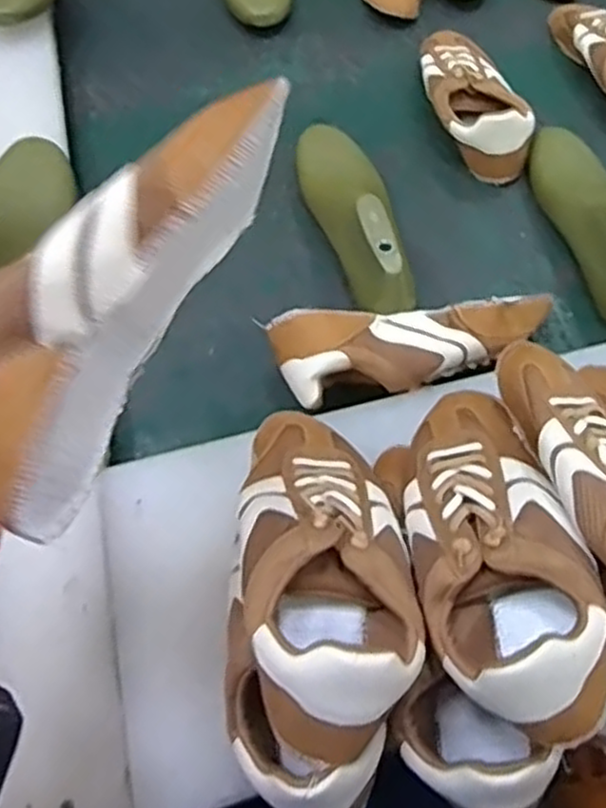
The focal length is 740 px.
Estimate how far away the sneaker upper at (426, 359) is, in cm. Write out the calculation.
Edges: (265, 329), (552, 310)
True size ≈ 24.8 cm
Size in pixels = √((552 - 265)² + (329 - 310)²) = 288 px
Distance from the camera = focal length × true size / size in pixels = 740 × 24.8 / 288 = 63.7 cm
